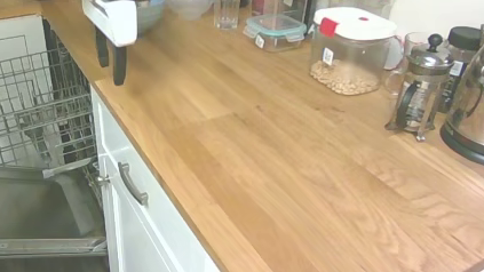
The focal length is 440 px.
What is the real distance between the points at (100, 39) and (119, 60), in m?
0.096
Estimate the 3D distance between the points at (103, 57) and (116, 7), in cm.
19.7
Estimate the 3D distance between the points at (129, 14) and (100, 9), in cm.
8.2
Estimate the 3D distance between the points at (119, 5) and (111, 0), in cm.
1.5
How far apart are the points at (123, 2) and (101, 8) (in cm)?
7.7
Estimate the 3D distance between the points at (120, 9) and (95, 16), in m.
0.116
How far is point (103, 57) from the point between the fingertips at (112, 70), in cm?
4.2
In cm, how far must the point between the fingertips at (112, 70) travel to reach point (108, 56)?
4.3
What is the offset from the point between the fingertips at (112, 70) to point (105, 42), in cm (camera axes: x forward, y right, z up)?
1.2, -1.5, 5.5
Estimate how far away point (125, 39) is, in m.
0.746
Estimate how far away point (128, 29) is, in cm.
74.1
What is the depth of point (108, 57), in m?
0.904
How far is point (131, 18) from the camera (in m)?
0.736
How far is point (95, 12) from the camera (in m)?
0.817
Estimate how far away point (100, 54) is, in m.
0.892
